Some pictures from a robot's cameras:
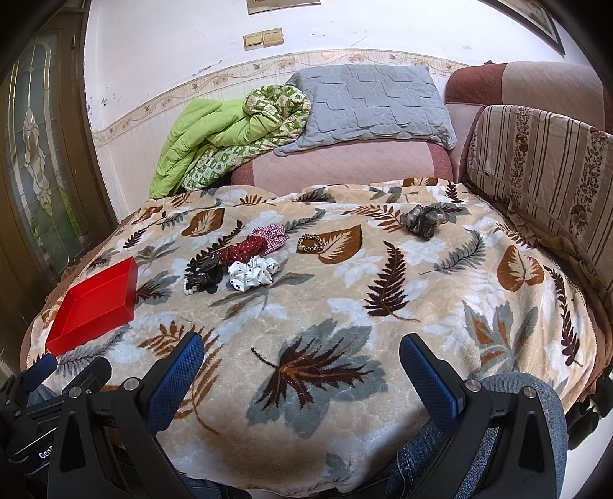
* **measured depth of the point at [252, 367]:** 245 mm
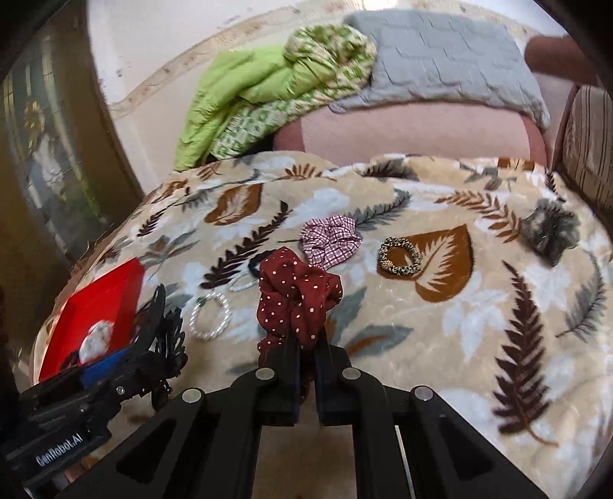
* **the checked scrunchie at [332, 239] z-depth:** 293 mm
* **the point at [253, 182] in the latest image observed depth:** 513 mm
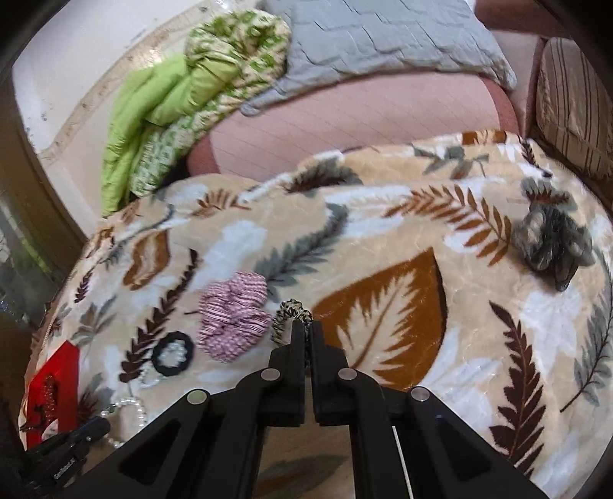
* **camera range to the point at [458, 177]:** 283 mm
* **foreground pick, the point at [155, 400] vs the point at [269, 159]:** the point at [155, 400]
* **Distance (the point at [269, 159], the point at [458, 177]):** 331 mm
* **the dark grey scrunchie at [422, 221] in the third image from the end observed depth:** 435 mm
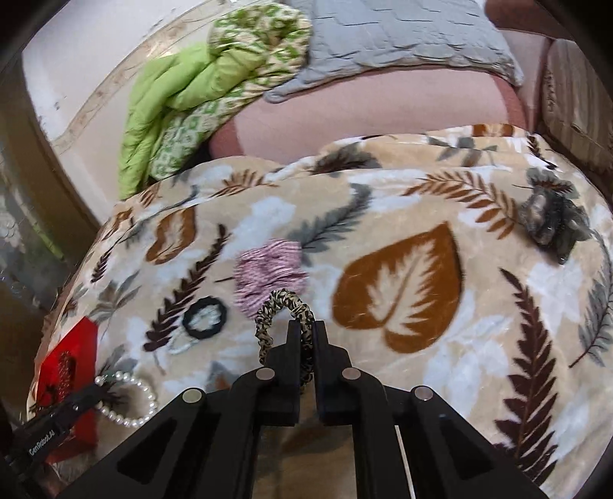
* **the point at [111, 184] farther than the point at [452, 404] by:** 676 mm
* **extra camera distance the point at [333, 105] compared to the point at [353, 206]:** 83 mm
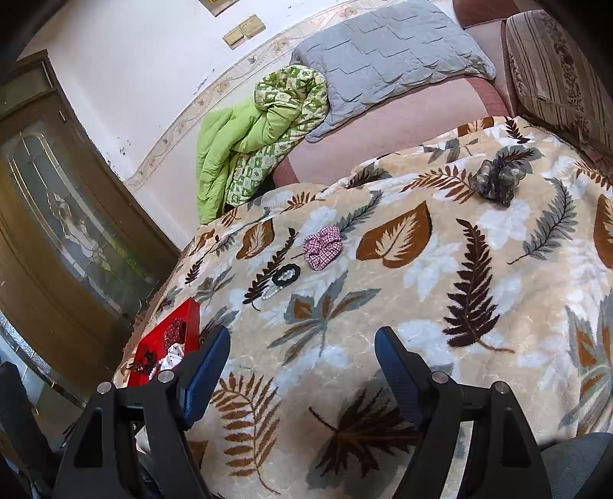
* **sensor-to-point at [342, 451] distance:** 164 mm
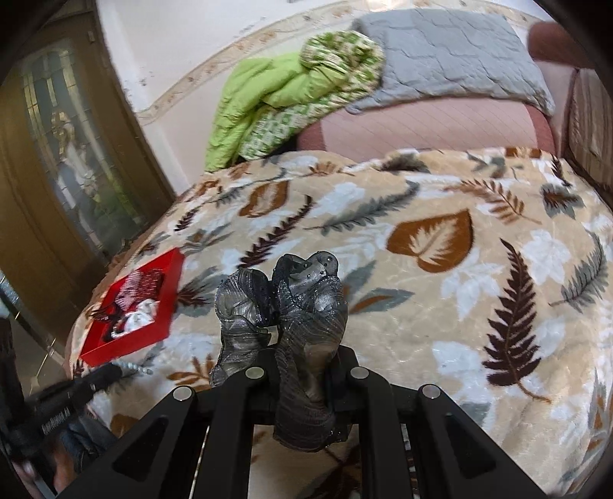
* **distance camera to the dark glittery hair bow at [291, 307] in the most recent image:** 99 mm
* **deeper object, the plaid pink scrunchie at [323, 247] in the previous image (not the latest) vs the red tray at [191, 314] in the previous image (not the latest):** the red tray
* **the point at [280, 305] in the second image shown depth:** 132 mm
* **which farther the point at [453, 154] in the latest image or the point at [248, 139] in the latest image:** the point at [248, 139] in the latest image
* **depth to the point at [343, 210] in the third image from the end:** 296 mm
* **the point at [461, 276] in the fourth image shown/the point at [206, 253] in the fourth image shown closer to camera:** the point at [461, 276] in the fourth image shown
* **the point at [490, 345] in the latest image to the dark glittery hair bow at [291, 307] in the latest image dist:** 196 mm
